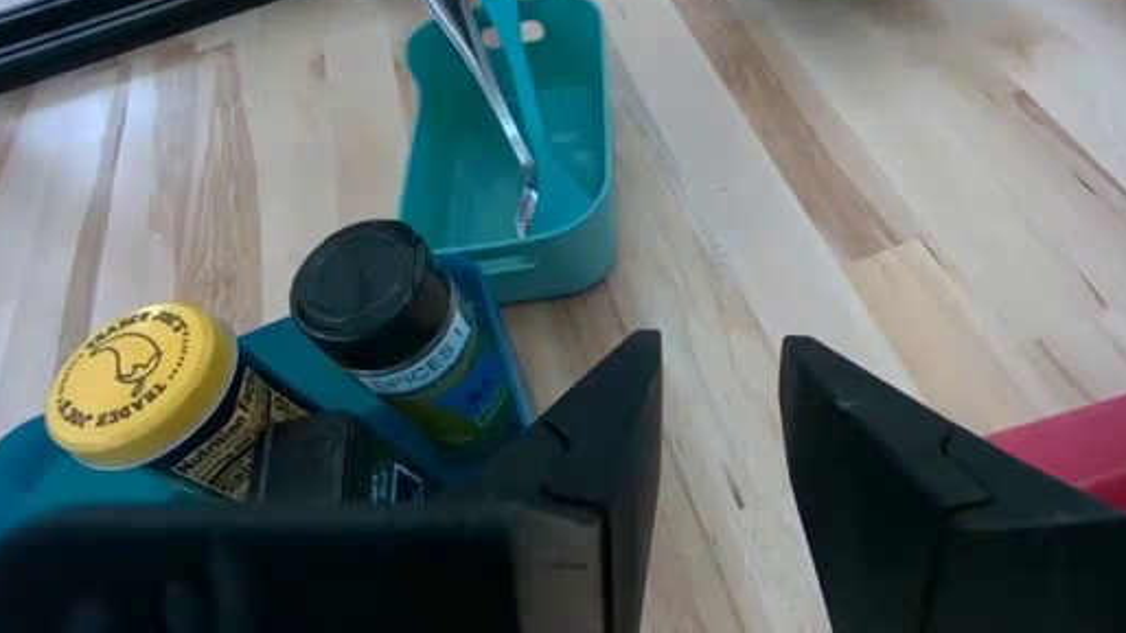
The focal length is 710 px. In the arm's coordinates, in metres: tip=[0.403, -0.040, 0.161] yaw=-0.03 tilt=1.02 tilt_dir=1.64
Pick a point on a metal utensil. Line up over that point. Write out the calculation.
Metal utensil: at (458, 20)
Going straight down, the gripper lands at: (766, 597)
Offset right in the image: about -0.129 m
Offset up in the image: about 0.253 m
Image right, in the arm's axes = (cos(yaw), sin(yaw)) = (cos(-0.03), sin(-0.03)) = (1.000, -0.030)
Image up, in the arm's axes = (-sin(yaw), cos(yaw)) = (0.030, 1.000)
Move = offset right * image right + offset up * image up = -0.129 * (1.000, -0.030) + 0.253 * (0.030, 1.000) = (-0.121, 0.257) m
Target = tip + move = (0.403, -0.040) + (-0.121, 0.257) = (0.282, 0.217) m
Distance to move = sqrt((-0.121)^2 + 0.257^2) = 0.284 m
Lined up before the move (within 0.02 m)? 0.284 >= 0.02, so no
